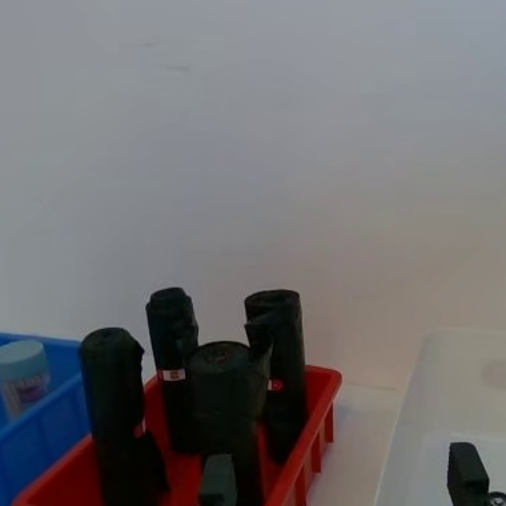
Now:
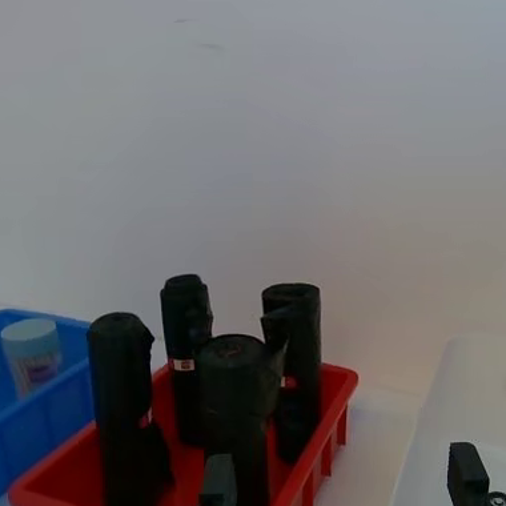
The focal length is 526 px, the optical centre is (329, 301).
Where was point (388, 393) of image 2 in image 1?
[371, 390]
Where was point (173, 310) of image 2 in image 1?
[160, 323]
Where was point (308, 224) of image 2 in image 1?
[284, 232]
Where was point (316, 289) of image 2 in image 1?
[296, 294]
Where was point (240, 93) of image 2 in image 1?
[212, 110]
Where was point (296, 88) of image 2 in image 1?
[265, 103]
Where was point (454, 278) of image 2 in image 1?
[427, 277]
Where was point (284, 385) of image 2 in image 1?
[271, 388]
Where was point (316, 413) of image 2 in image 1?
[303, 413]
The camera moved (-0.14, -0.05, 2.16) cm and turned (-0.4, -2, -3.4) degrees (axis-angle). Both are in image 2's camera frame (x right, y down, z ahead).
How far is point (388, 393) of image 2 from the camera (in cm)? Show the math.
Match in image 1: (371, 390)
Lens distortion: small
Without the rotation = (371, 390) rotated by (0.4, 2, 3.4) degrees = (384, 389)
Parallax in x = 384 - 388 = -4 px, too small to triangulate
Depth ~ 59.3 cm
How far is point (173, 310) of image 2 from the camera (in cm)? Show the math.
Match in image 1: (160, 323)
Lens distortion: small
Without the rotation = (160, 323) rotated by (0.4, 2, 3.4) degrees = (179, 310)
Parallax in x = 179 - 173 = 6 px, too small to triangulate
Depth ~ 43.5 cm
